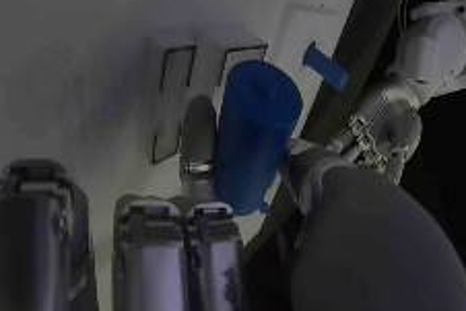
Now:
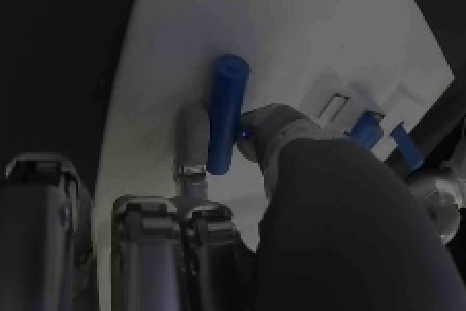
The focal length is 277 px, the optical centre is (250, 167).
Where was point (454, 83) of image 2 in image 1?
out of view
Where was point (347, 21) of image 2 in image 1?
out of view
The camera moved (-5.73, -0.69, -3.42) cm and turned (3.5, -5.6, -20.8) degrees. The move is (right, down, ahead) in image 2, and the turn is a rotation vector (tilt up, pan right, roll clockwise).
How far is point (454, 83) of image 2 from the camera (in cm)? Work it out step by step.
Match in image 1: out of view, so can't triangulate
Depth by eye ~ 33.8 cm
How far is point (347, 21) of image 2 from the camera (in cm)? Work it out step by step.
Match in image 1: out of view, so can't triangulate
Depth by eye ~ 13.6 cm
